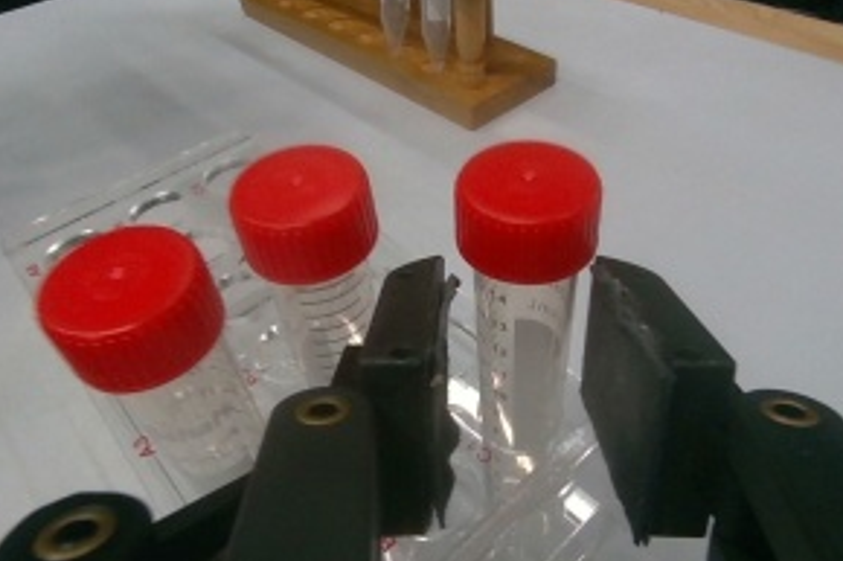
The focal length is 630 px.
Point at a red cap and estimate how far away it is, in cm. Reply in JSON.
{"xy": [129, 300], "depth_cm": 7.7}
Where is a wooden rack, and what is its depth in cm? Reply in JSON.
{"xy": [318, 4], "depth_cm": 42.8}
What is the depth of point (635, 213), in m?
0.28
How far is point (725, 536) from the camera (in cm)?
7.3
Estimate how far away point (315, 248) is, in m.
0.09
